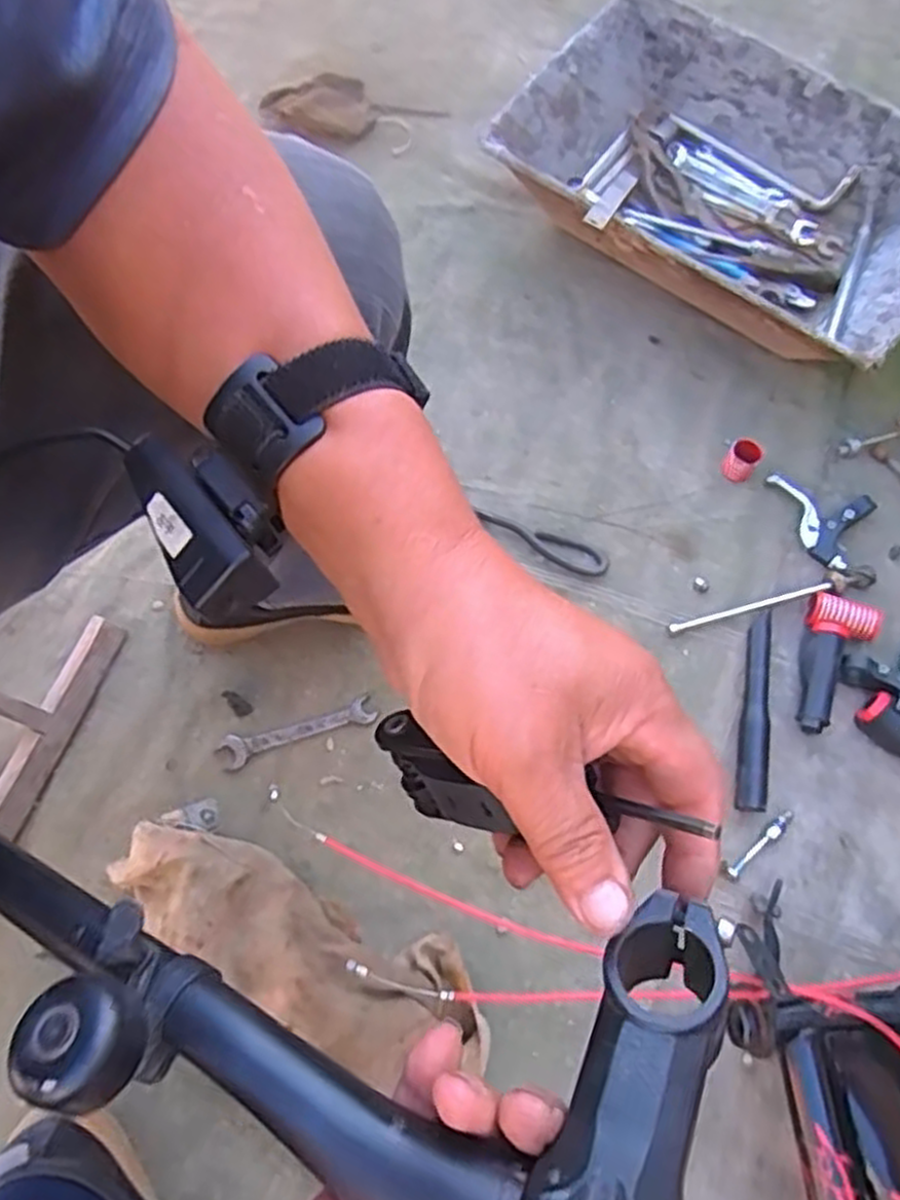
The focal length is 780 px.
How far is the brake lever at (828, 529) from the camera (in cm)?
79.7
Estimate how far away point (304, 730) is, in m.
0.738
